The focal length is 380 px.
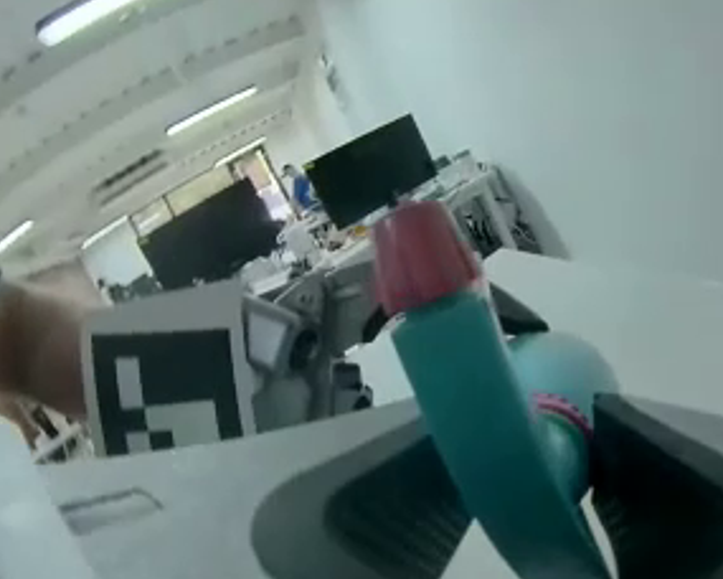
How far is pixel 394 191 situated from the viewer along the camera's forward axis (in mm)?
1922

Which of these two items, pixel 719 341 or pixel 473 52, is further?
pixel 473 52

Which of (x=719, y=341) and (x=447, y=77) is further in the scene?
(x=447, y=77)

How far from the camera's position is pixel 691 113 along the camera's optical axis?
72.4cm

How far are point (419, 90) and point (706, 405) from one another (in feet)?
7.640

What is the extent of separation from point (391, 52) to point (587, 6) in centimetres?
162.9

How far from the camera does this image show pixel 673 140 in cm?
83.3

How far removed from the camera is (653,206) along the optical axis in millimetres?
1069

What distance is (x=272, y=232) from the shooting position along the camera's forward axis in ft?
6.347

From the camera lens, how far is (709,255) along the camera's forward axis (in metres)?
0.948

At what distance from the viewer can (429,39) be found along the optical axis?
1.768m

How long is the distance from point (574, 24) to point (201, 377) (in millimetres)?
1367

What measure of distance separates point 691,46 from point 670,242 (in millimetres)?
751

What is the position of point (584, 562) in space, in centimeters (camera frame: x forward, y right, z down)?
(6.6, 3.9, 6.0)

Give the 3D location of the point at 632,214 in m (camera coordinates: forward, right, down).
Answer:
(1.187, 1.006, -0.259)

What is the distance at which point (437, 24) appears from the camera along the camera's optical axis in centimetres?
164.0

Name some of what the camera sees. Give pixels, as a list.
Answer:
- pink nozzle [427,260]

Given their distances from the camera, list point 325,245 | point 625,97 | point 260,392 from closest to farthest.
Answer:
point 260,392, point 625,97, point 325,245
